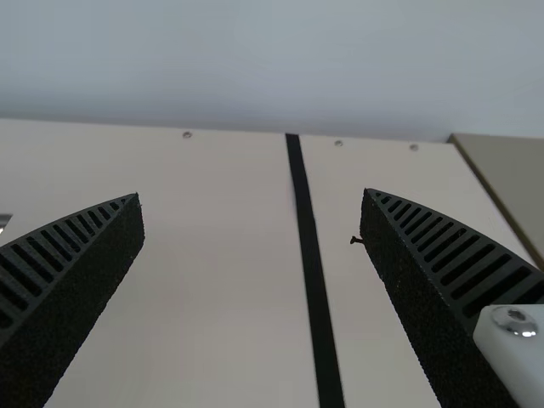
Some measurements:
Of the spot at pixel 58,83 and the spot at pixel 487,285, the spot at pixel 487,285 is higher.
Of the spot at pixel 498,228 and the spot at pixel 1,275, the spot at pixel 498,228 is lower.
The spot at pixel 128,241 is 24.0 centimetres above the table.
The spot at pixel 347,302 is 0.0 centimetres above the table.
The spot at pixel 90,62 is 7.4 centimetres above the table.
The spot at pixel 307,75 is 8.4 centimetres above the table.
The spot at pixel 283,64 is 9.8 centimetres above the table.
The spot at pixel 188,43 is 11.7 centimetres above the table.
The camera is 33.4 centimetres above the table.
